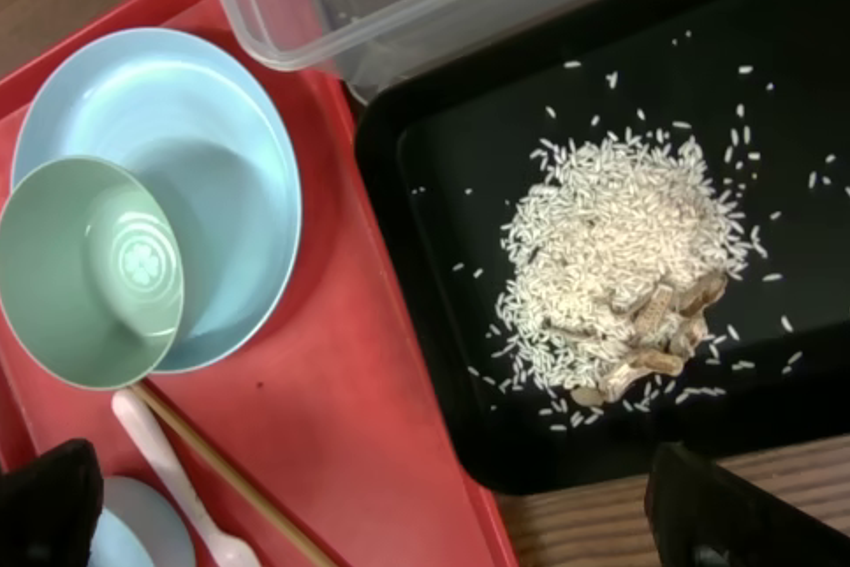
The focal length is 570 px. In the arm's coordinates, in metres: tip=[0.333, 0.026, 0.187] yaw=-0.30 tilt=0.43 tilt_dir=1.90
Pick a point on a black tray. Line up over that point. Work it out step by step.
Black tray: at (819, 14)
Going straight down, the gripper lands at: (477, 298)
Offset right in the image ≈ 0.136 m
Offset up in the image ≈ 0.124 m
Image right, in the arm's axes = (cos(yaw), sin(yaw)) = (cos(-0.30), sin(-0.30)) = (0.955, -0.296)
Image up, in the arm's axes = (-sin(yaw), cos(yaw)) = (0.296, 0.955)
Move = offset right * image right + offset up * image up = 0.136 * (0.955, -0.296) + 0.124 * (0.296, 0.955) = (0.167, 0.078) m
Target = tip + move = (0.333, 0.026) + (0.167, 0.078) = (0.500, 0.104) m
Length of the move = sqrt(0.167^2 + 0.078^2) = 0.184 m
Already lined up (within 0.02 m)? 0.184 >= 0.02, so no
